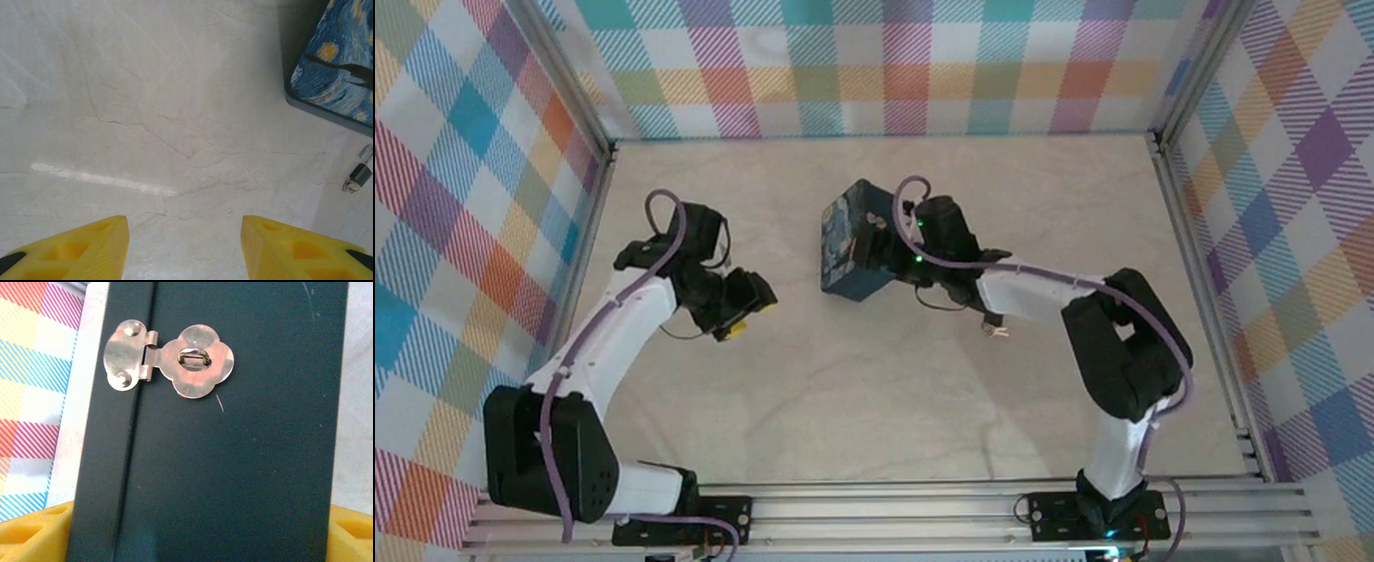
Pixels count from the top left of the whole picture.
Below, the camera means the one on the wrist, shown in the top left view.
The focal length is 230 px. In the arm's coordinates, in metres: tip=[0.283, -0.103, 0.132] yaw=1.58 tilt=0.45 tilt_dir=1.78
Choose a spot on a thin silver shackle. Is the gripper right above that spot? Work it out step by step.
Thin silver shackle: pixel (366, 153)
Where the gripper would land: (124, 138)
Gap right in the picture ≈ 0.374 m
Gap up in the picture ≈ -0.087 m
Picture right, in the arm's axes = (cos(yaw), sin(yaw)) = (cos(1.58), sin(1.58)) = (-0.009, 1.000)
Picture up, in the arm's axes = (-sin(yaw), cos(yaw)) = (-1.000, -0.009)
Move = gap right × picture right + gap up × picture up = 0.374 × (-0.009, 1.000) + (-0.087) × (-1.000, -0.009) = (0.084, 0.375) m
New position = tip + move = (0.283, -0.103) + (0.084, 0.375) = (0.367, 0.272) m
Distance to move = √(0.084² + 0.375²) = 0.384 m
Lined up (within 0.02 m)? 0.384 ≥ 0.02, so no
